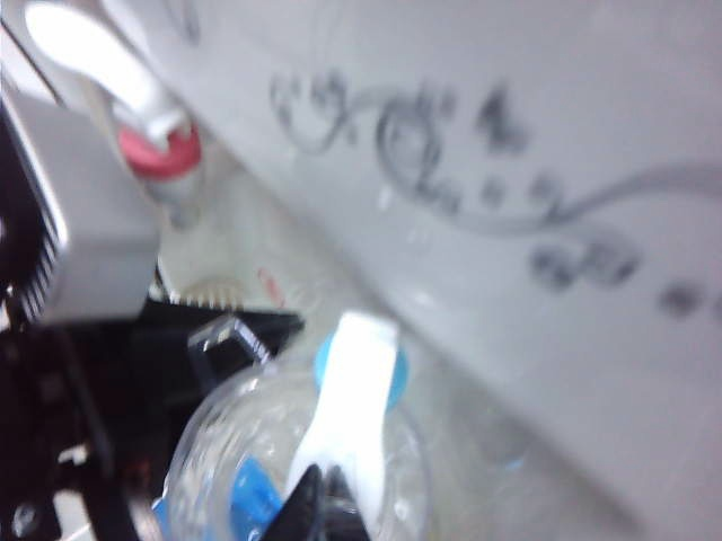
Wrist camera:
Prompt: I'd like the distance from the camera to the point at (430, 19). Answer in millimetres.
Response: 60 millimetres

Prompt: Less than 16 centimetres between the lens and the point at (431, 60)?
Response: yes

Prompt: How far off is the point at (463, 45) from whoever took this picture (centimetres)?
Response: 5.9 centimetres

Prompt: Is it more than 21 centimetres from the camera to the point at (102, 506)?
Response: no

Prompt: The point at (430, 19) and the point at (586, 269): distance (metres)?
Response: 0.035 metres

